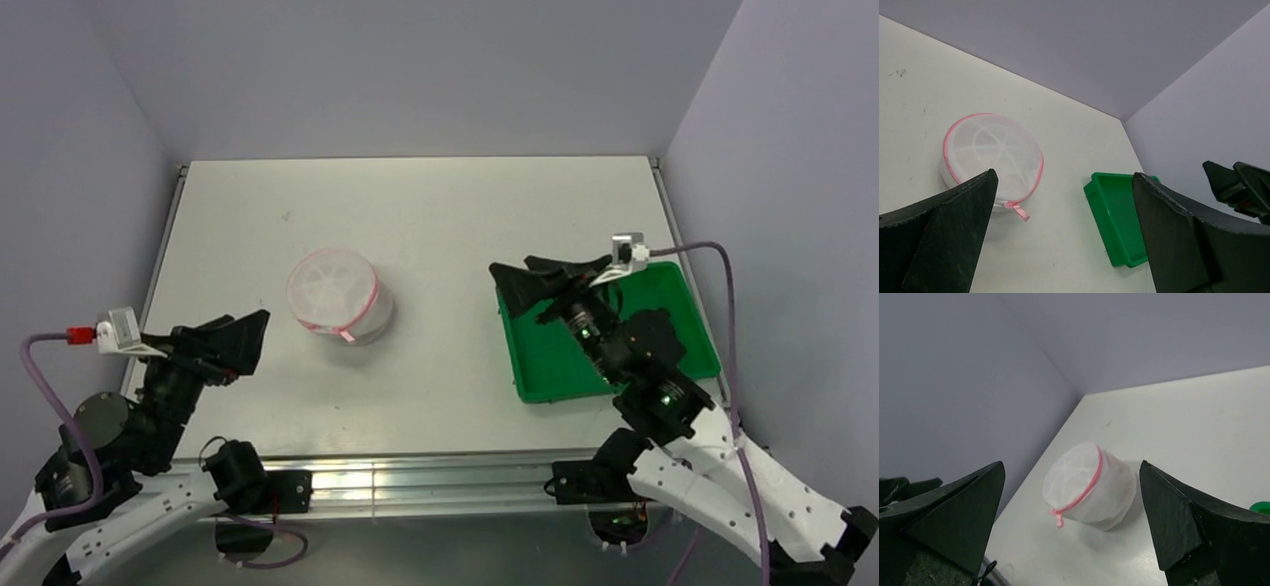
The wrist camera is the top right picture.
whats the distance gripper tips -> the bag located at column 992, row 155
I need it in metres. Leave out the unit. 0.249
